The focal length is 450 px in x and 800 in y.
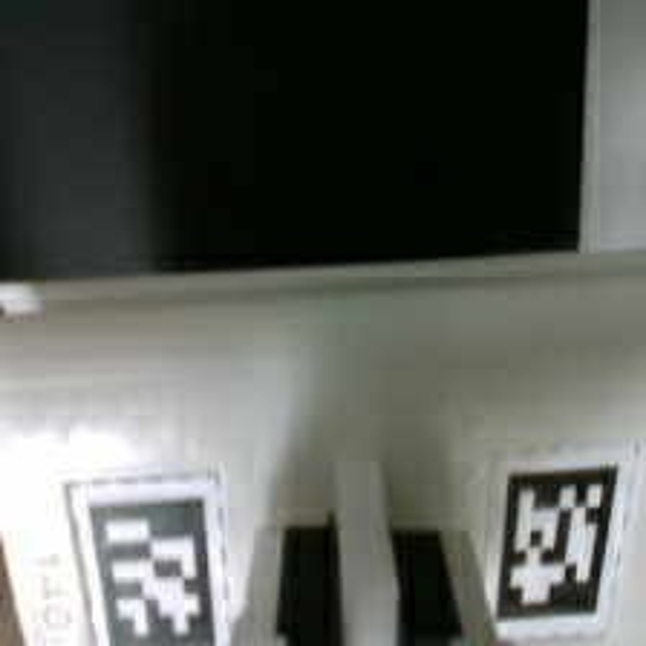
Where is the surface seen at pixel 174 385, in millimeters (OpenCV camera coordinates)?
(-24, 6, 71)

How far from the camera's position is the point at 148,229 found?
0.11m

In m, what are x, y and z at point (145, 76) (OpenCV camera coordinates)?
(-0.042, -0.031, 0.106)

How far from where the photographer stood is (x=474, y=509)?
7.6 cm

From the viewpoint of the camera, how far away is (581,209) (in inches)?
4.65

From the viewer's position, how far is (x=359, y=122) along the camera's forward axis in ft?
0.36

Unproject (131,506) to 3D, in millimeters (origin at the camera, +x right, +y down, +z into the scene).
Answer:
(-32, 17, 74)

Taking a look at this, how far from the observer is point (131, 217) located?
0.11m

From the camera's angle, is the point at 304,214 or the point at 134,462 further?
the point at 304,214

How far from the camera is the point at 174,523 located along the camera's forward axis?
75 mm

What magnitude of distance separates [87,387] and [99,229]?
0.05 metres

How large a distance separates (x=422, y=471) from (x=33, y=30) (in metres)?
0.10

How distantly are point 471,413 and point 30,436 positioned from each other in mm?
70

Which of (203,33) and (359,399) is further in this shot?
(203,33)

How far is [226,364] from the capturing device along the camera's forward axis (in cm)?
7.0

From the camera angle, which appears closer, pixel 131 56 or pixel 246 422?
pixel 246 422

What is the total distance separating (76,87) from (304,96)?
0.05 metres

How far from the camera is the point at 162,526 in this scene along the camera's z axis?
7.5cm

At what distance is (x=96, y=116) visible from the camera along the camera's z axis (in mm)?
107

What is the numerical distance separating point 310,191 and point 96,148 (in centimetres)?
5.1
